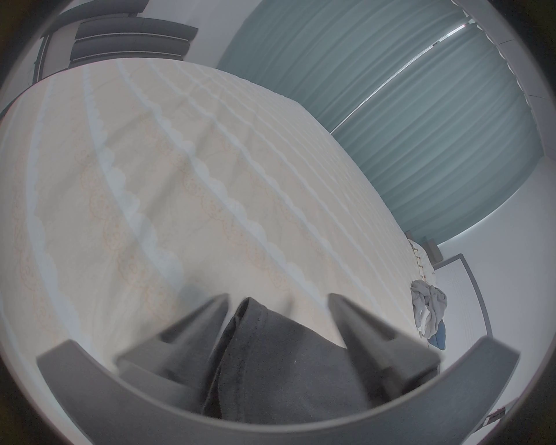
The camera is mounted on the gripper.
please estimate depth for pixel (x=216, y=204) About 0.129 m.
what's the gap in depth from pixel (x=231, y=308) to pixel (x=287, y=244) 0.062 m farther.
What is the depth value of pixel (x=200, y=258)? Roughly 0.100 m.
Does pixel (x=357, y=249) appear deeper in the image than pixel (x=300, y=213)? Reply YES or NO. YES
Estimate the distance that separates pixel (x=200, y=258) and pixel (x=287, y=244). It comes to 0.088 m.
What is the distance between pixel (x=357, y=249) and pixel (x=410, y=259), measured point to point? My estimate is 0.848 m.
